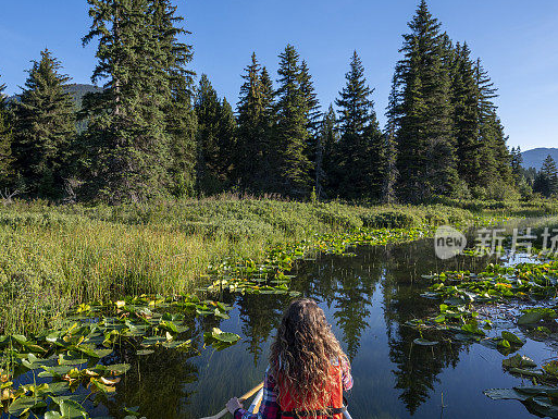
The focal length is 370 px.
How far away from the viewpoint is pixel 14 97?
105 ft

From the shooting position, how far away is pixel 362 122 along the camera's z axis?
34.4 meters

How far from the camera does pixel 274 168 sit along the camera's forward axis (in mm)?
32153

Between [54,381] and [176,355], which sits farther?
[176,355]

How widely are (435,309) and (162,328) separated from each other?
4.84 m

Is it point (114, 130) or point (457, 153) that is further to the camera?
point (457, 153)

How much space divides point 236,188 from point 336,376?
26.2 m

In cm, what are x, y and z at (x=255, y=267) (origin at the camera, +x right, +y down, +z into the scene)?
(-61, 142, 881)

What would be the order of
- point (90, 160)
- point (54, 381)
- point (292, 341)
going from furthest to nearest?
point (90, 160) > point (54, 381) > point (292, 341)

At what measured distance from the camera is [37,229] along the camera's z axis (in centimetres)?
791

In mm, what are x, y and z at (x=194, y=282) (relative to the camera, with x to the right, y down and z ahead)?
(-1815, 1551, 7484)

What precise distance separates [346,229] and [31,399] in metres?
16.0

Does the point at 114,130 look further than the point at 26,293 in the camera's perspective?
Yes

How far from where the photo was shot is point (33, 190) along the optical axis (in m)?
27.5

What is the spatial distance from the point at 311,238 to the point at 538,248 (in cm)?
807

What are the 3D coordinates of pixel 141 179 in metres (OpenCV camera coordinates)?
(-6.90, -1.49, 17.83)

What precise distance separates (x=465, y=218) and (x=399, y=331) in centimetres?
2168

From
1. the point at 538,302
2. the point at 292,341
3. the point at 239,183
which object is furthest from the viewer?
the point at 239,183

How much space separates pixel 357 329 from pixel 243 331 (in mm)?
1861

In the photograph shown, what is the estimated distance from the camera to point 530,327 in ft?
19.7

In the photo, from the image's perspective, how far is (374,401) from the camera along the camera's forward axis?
3.83m

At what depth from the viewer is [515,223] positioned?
23.1m

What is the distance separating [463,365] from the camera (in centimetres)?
477
